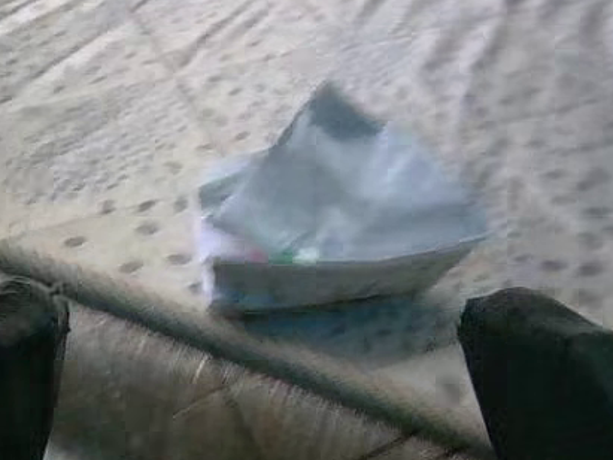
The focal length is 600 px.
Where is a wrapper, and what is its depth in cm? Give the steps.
Location: (340, 227)
Endpoints: (261, 151), (380, 295)
Apparent size = √((380 − 261)² + (295 − 151)²) = 187 px
True size ≈ 5.6 cm
Depth = focal length × true size / apparent size = 600 × 5.6 / 187 = 18.0 cm
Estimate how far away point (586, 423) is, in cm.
6.9
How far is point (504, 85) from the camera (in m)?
0.260
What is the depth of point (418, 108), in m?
0.253
